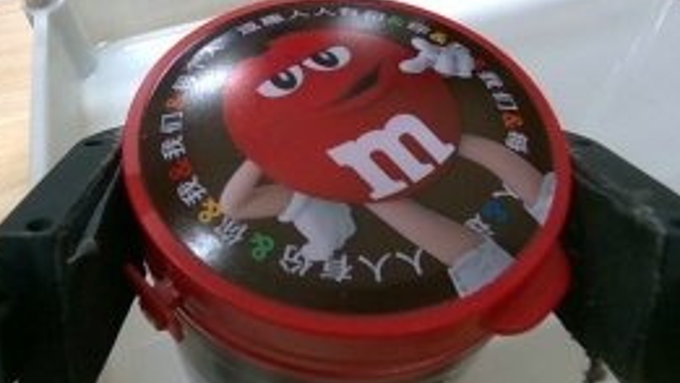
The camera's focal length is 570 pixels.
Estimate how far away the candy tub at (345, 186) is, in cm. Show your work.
Physical size ~ 5.7 cm
Edges: (136, 212), (566, 212)
Size in the image = 566 - 136 = 430 px
Depth = focal length * physical size / size in the image = 570 * 5.7 / 430 = 7.6 cm
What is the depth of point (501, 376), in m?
0.166
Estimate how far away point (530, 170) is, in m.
0.079
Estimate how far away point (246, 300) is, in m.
0.065
